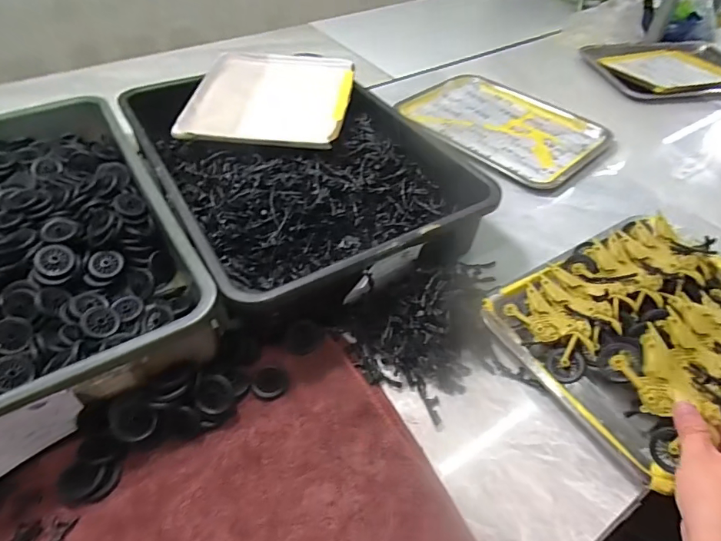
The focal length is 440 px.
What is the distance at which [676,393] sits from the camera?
0.393 metres

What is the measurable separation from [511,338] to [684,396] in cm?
15.8

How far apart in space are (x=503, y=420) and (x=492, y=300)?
0.138 m

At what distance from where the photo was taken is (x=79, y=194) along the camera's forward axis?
1.858ft

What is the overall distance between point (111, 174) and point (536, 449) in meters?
0.611

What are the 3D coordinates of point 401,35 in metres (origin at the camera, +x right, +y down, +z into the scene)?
(0.137, -0.781, 1.461)

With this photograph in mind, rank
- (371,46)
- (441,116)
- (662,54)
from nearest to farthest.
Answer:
(441,116)
(662,54)
(371,46)

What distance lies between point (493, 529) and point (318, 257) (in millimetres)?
351

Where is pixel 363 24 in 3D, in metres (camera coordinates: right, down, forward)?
(0.011, -0.774, 1.384)

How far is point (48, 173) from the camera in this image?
0.608 metres

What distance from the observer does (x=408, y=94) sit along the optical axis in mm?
938

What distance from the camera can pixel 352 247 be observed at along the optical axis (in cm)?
60.7

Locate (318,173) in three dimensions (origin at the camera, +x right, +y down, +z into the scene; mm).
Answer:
(-60, -139, 626)

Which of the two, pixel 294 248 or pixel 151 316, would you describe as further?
pixel 294 248

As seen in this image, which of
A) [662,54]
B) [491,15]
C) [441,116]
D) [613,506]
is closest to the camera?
[613,506]

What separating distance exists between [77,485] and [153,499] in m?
0.069

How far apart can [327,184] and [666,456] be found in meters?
0.486

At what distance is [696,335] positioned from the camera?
0.467m

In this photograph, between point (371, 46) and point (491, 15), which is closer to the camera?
point (371, 46)

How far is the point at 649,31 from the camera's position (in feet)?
3.631

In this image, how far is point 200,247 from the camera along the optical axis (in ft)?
1.515

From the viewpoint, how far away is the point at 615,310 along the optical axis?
1.637 feet

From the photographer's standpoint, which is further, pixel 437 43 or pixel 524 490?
pixel 437 43
